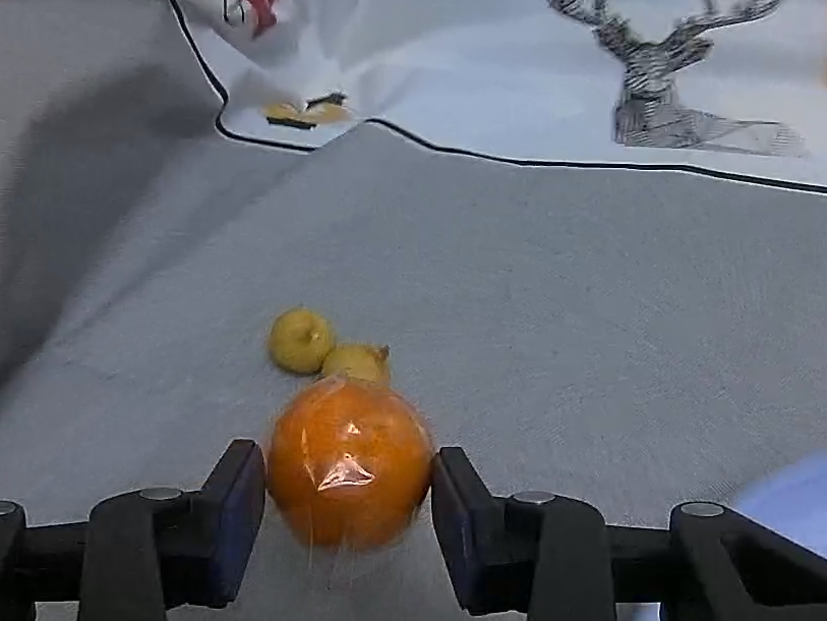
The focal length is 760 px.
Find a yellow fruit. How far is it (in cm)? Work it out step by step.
Location: (302, 338)
Endpoints: (286, 370), (315, 312)
Size in pixels = sqrt((315 - 286)**2 + (370 - 312)**2) = 65 px
True size ~ 2.6 cm
Distance from the camera = focal length * true size / size in pixels = 760 * 2.6 / 65 = 30.4 cm
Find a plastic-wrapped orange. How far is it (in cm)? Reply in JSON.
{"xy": [347, 462], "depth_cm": 12.9}
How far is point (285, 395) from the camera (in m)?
0.309
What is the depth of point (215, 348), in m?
0.334
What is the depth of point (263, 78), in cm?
48.6
